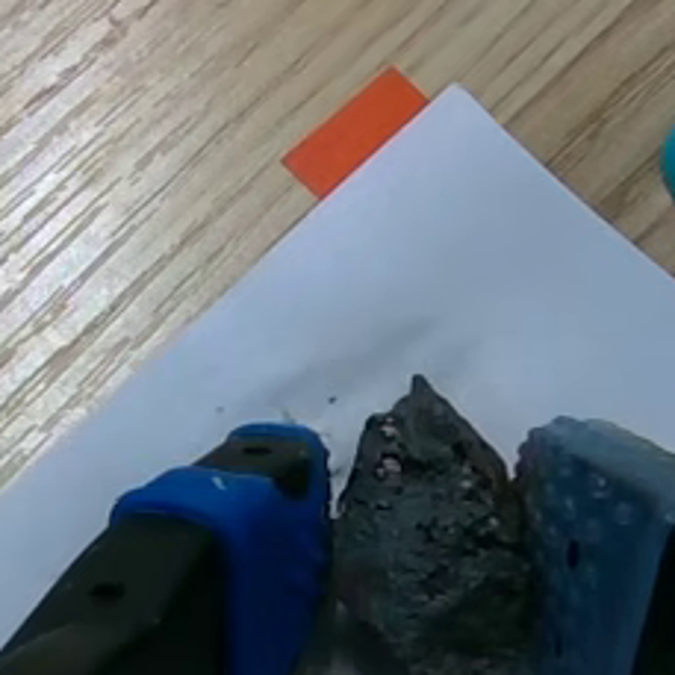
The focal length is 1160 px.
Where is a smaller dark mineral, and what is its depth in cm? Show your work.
Location: (428, 534)
Edge pixels: (358, 621), (510, 482)
Apparent size = sqrt((510 - 358)^2 + (621 - 482)^2) = 206 px
True size ≈ 2.3 cm
Distance from the camera = focal length * true size / apparent size = 1160 * 2.3 / 206 = 13.0 cm
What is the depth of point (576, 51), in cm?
14.0
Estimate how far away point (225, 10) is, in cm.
13.8
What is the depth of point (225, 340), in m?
0.12
